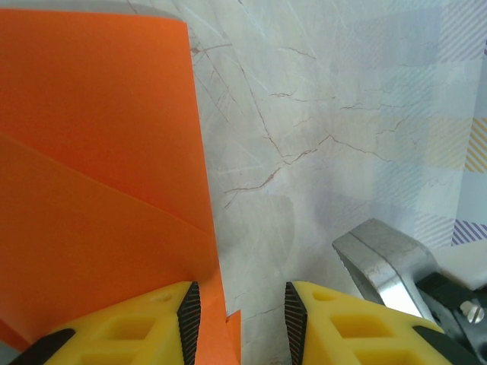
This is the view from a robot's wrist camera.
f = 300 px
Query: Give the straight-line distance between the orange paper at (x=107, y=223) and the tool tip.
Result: approx 0.046 meters
